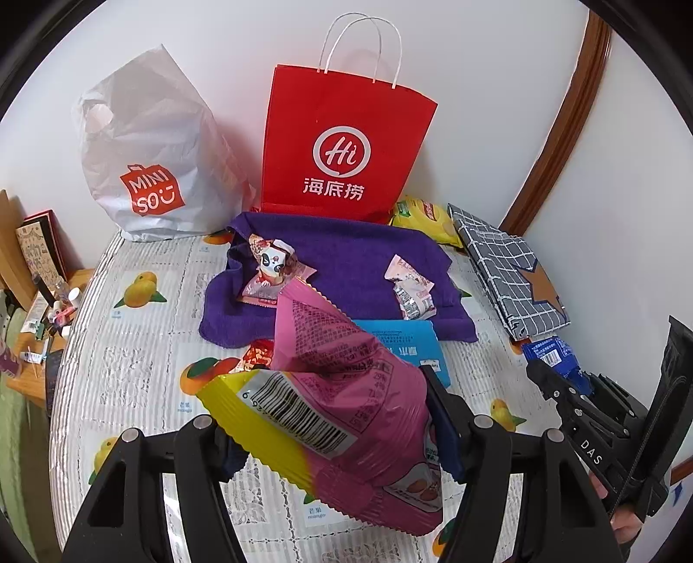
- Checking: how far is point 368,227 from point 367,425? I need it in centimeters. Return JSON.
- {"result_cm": 41}
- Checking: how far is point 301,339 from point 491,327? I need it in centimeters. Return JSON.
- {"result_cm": 41}
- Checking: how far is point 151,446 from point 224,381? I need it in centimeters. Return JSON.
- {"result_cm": 4}
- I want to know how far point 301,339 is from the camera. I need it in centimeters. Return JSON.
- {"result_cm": 10}
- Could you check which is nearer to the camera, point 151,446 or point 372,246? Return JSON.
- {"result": "point 151,446"}
